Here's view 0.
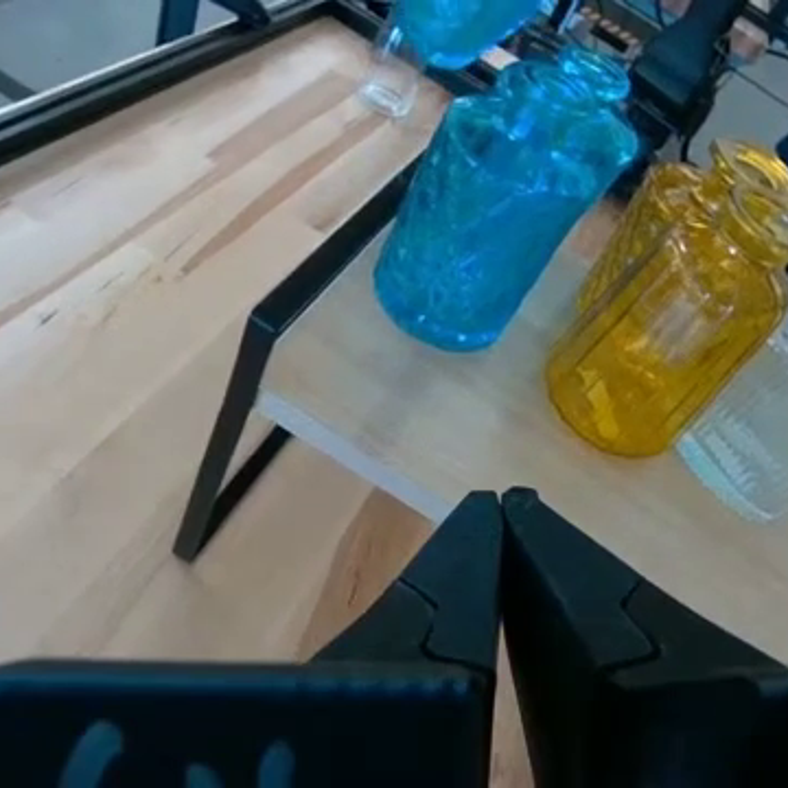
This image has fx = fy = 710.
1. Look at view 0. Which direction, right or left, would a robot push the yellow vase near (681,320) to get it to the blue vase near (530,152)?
left
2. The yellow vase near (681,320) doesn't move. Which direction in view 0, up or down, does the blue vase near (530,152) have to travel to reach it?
down
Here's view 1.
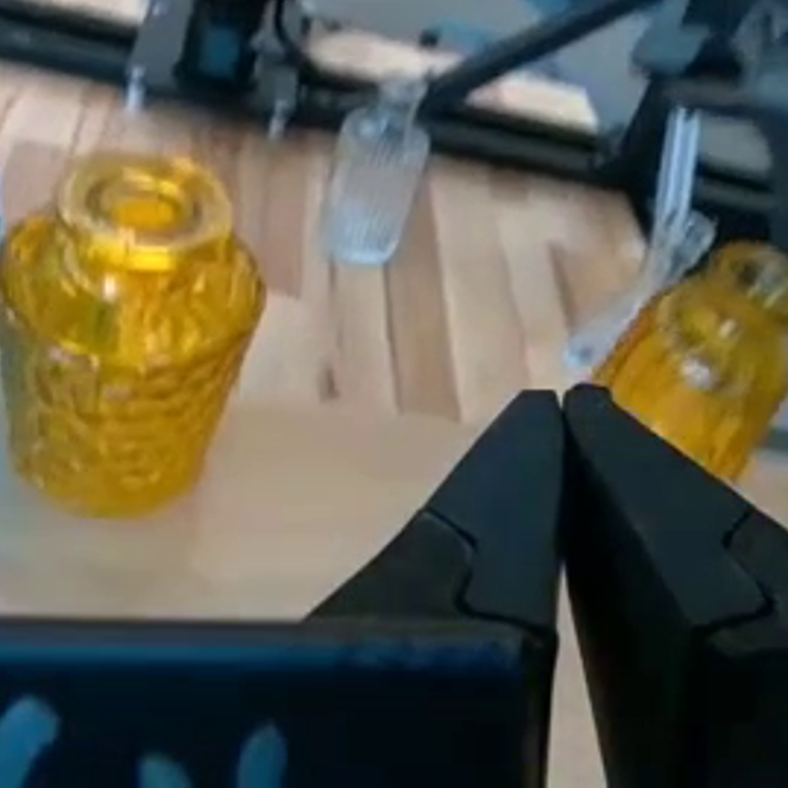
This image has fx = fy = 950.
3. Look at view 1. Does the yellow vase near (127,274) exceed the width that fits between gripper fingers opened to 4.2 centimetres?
yes
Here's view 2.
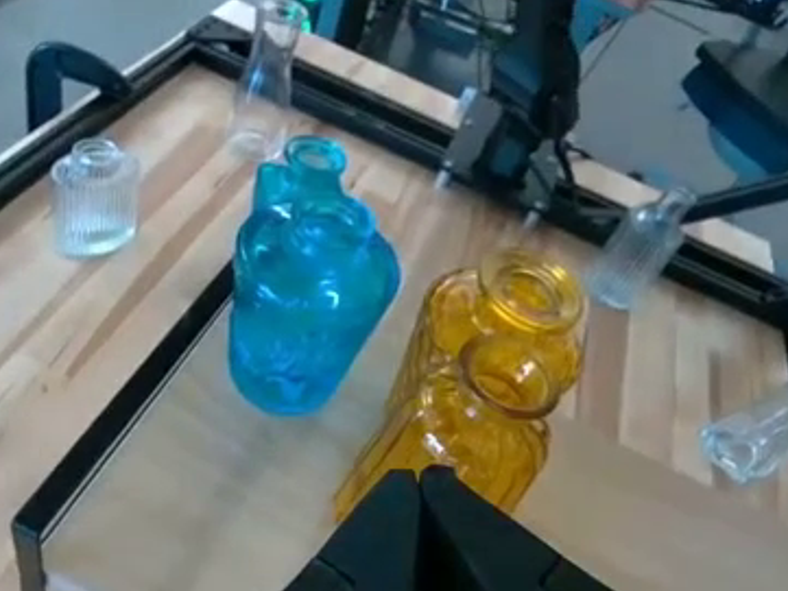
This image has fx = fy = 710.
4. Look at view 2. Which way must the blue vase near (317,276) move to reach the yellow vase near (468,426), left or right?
right
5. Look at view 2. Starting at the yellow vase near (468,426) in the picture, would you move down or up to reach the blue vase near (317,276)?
up
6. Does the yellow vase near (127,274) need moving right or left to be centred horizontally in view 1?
right
